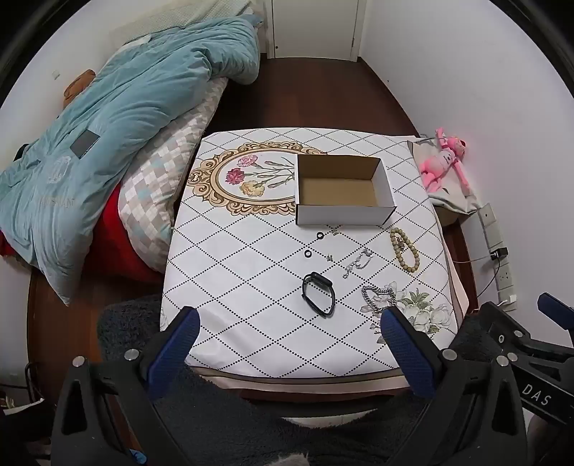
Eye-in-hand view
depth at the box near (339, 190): 44 centimetres
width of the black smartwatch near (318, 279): 7 centimetres
